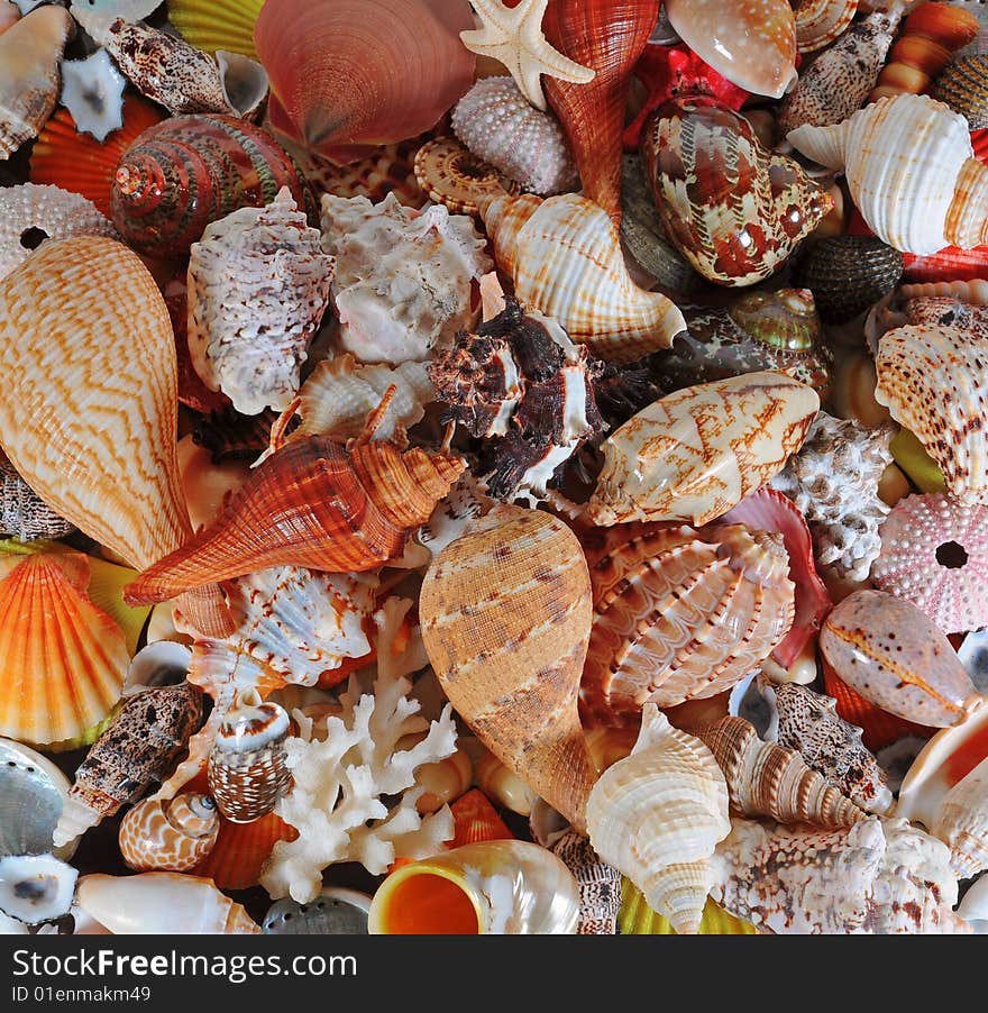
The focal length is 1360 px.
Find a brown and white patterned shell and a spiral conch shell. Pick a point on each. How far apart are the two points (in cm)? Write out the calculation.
Brown and white patterned shell: pixel (702, 450), depth ≈ 38.1 cm
Spiral conch shell: pixel (662, 819), depth ≈ 35.8 cm
Gap in the image plane ≈ 9.9 cm
Depth gap = 38.1 − 35.8 = 2.3 cm
Distance = √(gap in the image plane² + depth gap²) = √(9.9² + 2.3²) = 10.2 cm
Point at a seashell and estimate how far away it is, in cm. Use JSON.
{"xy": [310, 517], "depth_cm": 37.0}
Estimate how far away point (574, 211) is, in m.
0.397
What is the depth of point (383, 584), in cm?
41.5
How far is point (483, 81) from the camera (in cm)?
42.6
